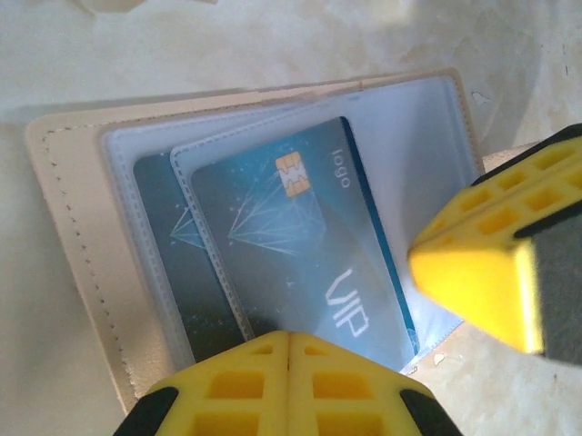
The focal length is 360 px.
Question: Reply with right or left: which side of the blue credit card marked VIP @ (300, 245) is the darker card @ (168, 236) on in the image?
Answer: left

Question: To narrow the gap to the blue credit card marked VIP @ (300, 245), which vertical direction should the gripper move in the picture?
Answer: up

